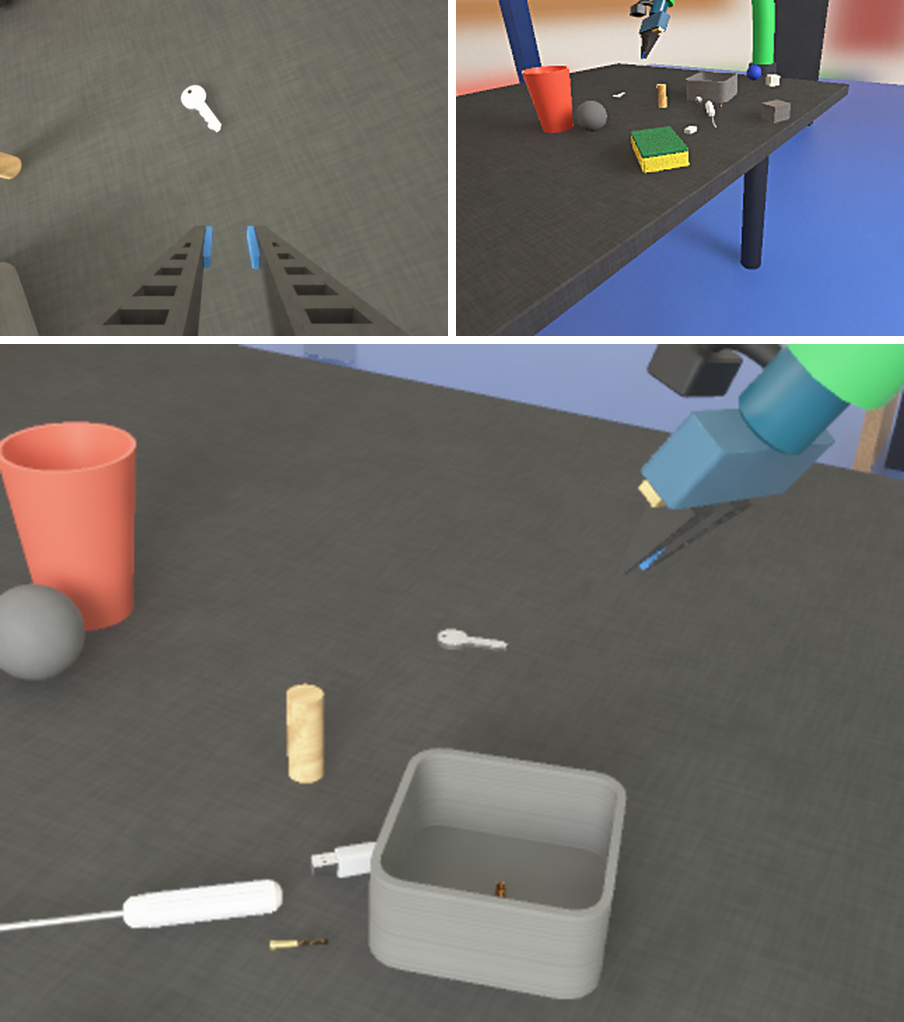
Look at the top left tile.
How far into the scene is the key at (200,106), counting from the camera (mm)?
~208 millimetres.
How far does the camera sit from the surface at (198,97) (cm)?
~21.0 centimetres.
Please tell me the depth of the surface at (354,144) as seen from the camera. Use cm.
~18.2 centimetres.
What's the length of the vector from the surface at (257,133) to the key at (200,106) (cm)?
~4.9 centimetres.
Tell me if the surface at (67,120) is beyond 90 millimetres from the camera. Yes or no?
Yes.
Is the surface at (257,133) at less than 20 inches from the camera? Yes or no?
Yes.
